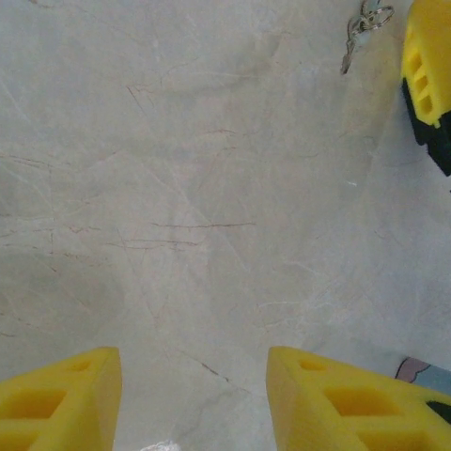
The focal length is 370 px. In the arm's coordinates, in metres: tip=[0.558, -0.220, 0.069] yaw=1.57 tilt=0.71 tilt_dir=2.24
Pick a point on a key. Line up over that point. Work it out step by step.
Key: pixel (351, 42)
Spot straight below the gripper: (127, 325)
Offset right in the image ≈ 0.115 m
Offset up in the image ≈ 0.120 m
Image right, in the arm's axes = (cos(yaw), sin(yaw)) = (cos(1.57), sin(1.57)) = (0.001, 1.000)
Image up, in the arm's axes = (-sin(yaw), cos(yaw)) = (-1.000, 0.001)
Move = offset right * image right + offset up * image up = 0.115 * (0.001, 1.000) + 0.120 * (-1.000, 0.001) = (-0.120, 0.115) m
Goal = tip + move = (0.558, -0.220) + (-0.120, 0.115) = (0.438, -0.105) m
Length of the move = sqrt((-0.120)^2 + 0.115^2) = 0.166 m
Already lined up (within 0.02 m)? 0.166 >= 0.02, so no
